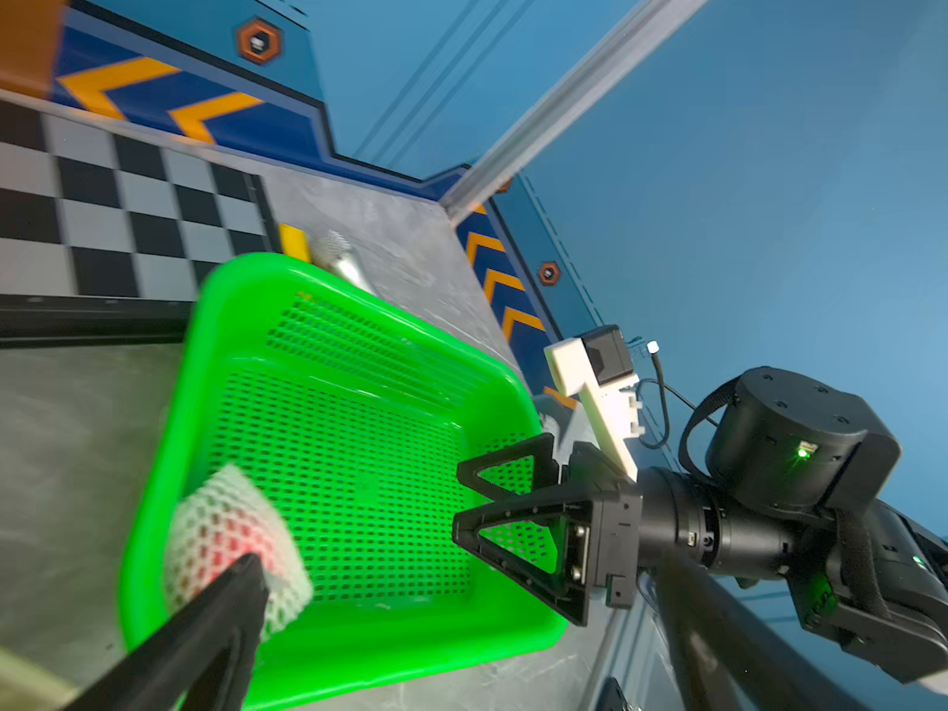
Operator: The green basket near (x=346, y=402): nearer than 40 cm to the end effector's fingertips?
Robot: yes
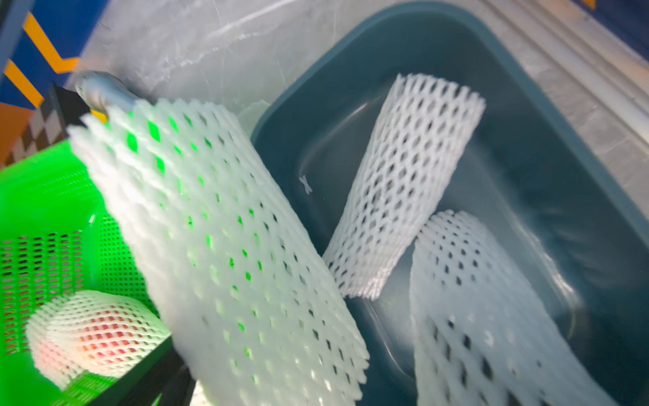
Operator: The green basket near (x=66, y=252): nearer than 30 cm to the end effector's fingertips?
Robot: no
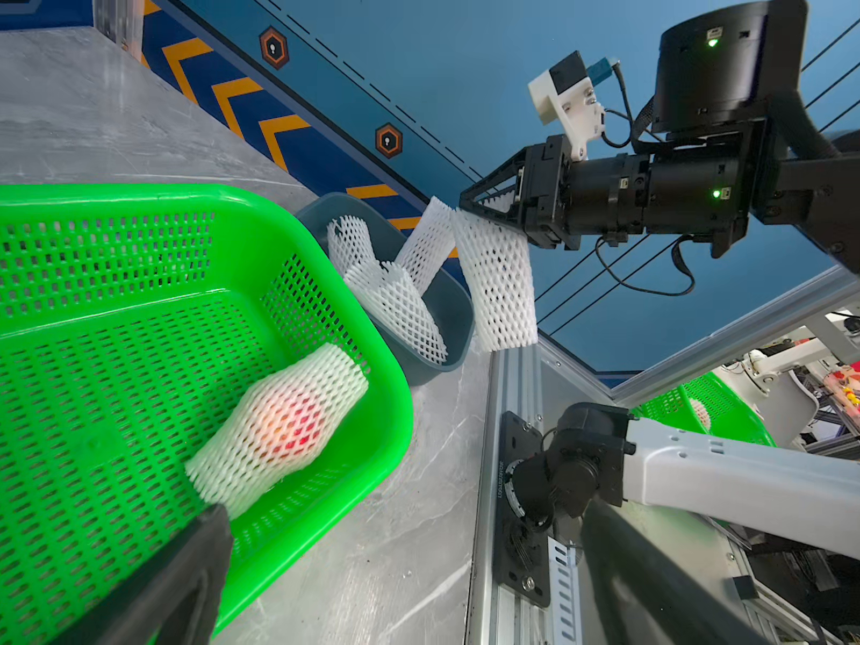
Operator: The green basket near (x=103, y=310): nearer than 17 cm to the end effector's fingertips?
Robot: no
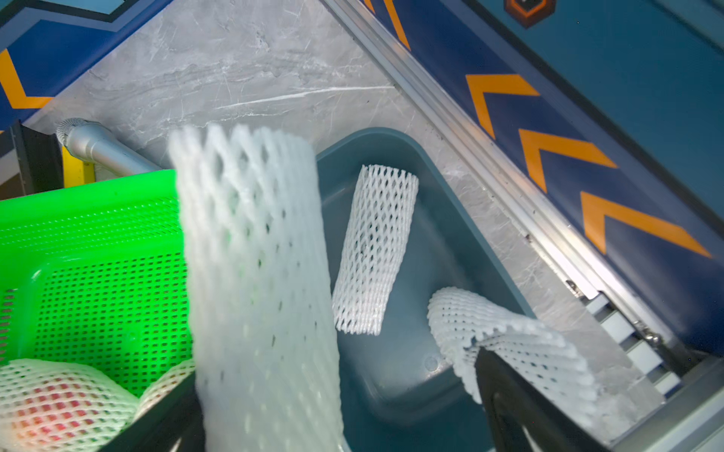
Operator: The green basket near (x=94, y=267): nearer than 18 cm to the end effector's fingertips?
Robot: no
